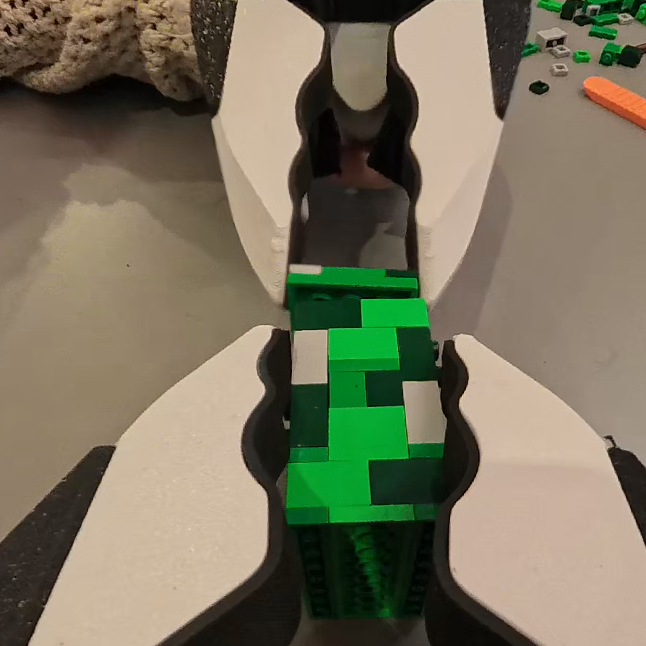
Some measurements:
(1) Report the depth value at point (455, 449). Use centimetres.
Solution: Roughly 9.7 centimetres from the viewpoint.
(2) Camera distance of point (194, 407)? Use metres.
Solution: About 0.101 metres from the camera.
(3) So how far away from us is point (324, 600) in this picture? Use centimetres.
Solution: Point (324, 600) sits about 13.8 centimetres away.
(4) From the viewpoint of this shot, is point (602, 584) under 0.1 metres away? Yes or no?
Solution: Yes
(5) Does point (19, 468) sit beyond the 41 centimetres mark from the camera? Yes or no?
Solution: No
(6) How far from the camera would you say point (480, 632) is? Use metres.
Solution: Somewhere near 0.063 metres.
